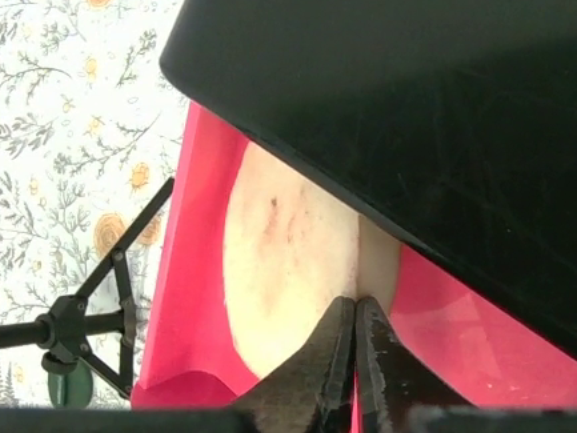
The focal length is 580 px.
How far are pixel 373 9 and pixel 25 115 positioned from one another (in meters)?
0.472

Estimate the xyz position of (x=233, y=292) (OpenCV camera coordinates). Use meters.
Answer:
(-0.018, 0.026, 0.199)

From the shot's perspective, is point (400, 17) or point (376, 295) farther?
point (376, 295)

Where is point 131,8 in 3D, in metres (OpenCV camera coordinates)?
(-0.117, -0.158, 0.461)

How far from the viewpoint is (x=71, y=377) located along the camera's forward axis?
1.540ft

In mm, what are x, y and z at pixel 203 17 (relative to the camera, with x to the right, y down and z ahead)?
(-22, -53, 162)

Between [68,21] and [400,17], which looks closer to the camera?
[400,17]

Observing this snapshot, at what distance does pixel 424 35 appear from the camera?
0.404 feet

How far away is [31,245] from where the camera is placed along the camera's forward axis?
0.520m

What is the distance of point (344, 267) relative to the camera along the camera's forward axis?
0.150 m

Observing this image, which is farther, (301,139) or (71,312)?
(71,312)

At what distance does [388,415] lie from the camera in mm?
72

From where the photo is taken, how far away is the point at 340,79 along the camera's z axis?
0.442 feet

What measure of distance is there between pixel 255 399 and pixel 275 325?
0.094 metres

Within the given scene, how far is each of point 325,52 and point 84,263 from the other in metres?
0.387

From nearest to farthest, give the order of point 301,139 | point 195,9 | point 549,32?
point 549,32, point 301,139, point 195,9

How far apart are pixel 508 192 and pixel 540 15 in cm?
3.5

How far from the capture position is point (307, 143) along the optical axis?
0.456ft

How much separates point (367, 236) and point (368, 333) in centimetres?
4.1

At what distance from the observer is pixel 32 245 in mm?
518

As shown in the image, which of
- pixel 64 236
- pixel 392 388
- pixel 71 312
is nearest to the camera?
pixel 392 388

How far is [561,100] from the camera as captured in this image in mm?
106

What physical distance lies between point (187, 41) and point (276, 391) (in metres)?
0.112
